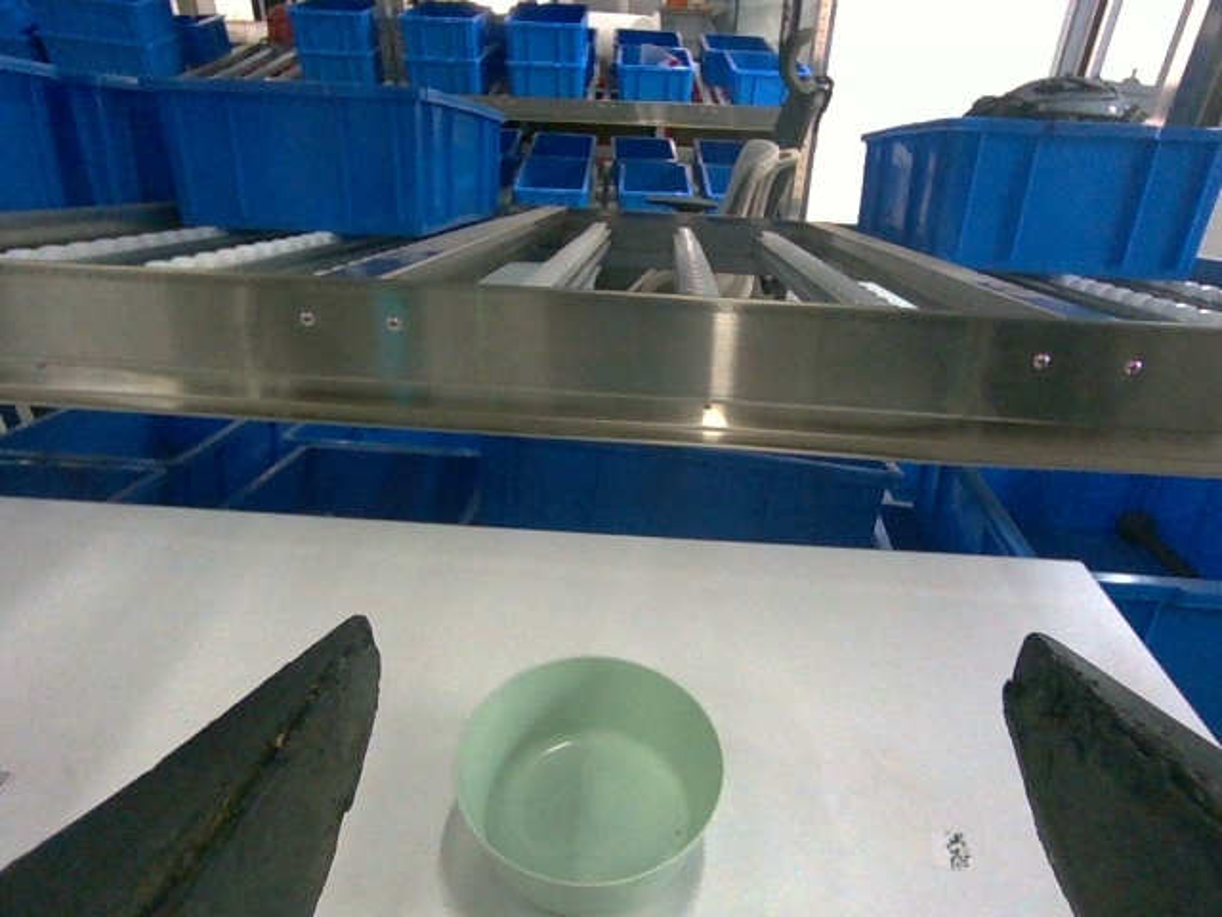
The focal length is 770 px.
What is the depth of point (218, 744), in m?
0.075
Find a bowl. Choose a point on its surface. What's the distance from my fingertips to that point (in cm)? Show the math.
Where the fingertips would meet: at (696, 651), depth ≈ 10.1 cm
Bowl: at (592, 780), depth ≈ 38.5 cm
Forward = object depth - fingertip depth = 38.5 - 10.1 = 28.4 cm
Right of the fingertips ≈ -2.7 cm
Down from the fingertips ≈ 12.9 cm
Total distance = sqrt(forward^2 + right^2 + down^2) = sqrt(28.4^2 + (-2.7)^2 + 12.9^2) = 31.3 cm
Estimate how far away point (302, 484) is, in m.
1.208
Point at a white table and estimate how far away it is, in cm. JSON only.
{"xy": [860, 631], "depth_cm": 49.6}
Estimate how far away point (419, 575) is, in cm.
51.5
